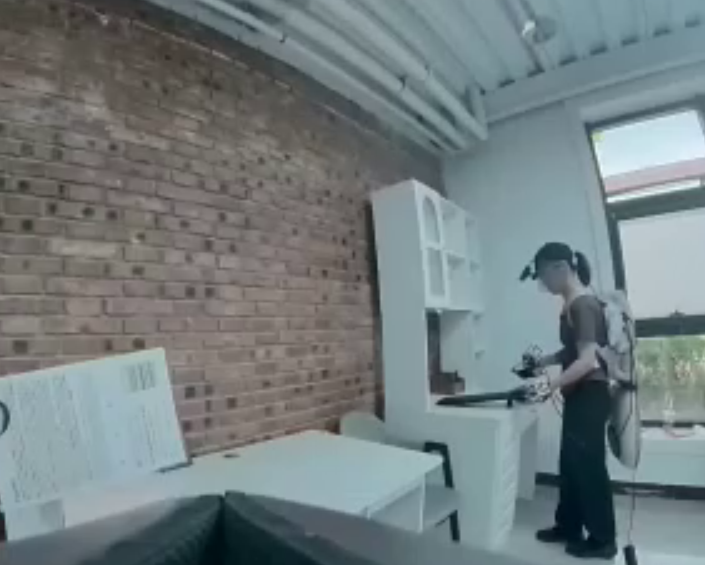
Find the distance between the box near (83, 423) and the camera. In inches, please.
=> 7.6 in.
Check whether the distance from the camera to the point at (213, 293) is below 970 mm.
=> Nope.
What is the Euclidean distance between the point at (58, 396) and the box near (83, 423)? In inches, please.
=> 1.0 in.
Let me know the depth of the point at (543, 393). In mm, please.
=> 1720 mm.
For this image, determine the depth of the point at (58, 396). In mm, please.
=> 183 mm.
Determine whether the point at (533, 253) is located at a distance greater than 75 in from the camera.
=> Yep.
